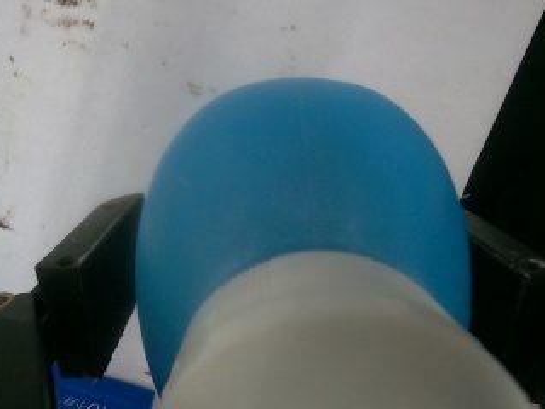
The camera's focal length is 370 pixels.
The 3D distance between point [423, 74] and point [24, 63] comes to 22 centimetres.
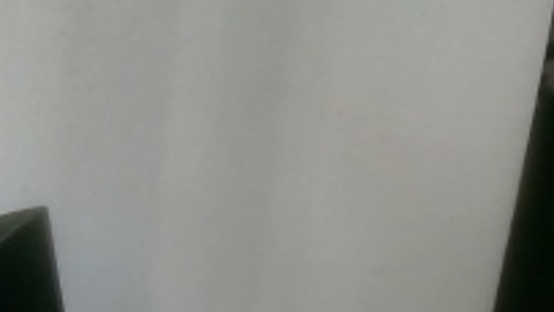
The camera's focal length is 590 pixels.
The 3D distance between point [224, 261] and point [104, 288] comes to 6 centimetres.
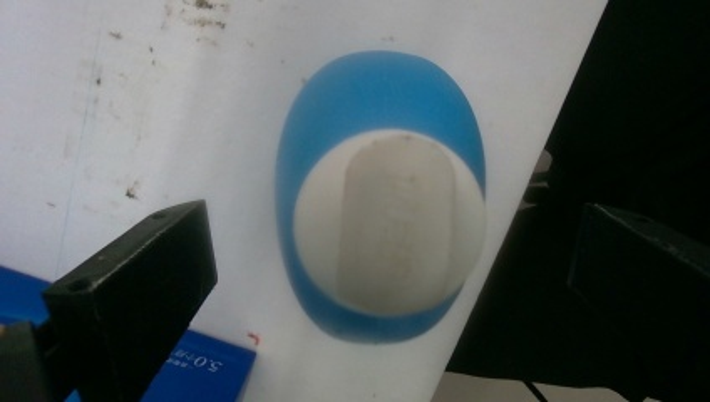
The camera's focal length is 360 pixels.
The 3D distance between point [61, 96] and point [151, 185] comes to 8 centimetres.
